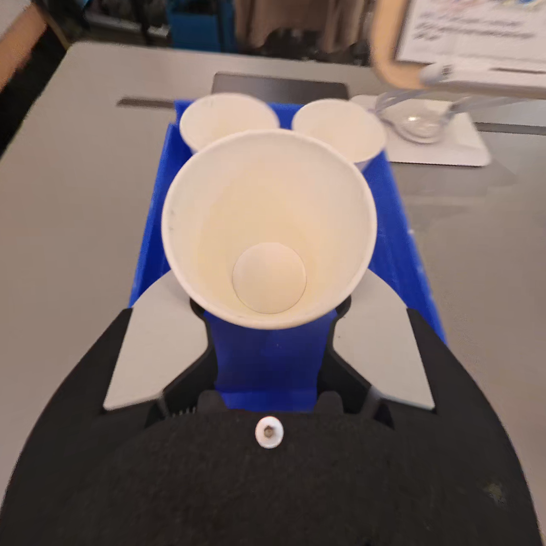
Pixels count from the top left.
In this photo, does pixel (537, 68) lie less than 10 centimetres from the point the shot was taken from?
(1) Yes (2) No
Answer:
2
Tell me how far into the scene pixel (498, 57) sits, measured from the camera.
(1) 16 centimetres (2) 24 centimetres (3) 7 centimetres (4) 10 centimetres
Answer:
2
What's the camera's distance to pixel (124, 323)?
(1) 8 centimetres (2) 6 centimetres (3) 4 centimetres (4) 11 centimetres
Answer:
1
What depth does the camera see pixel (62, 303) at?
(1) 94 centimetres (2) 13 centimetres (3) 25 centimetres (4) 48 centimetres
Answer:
3
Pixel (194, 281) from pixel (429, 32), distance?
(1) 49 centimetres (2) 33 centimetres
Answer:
2
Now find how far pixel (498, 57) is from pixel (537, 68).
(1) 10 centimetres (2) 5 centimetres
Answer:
2
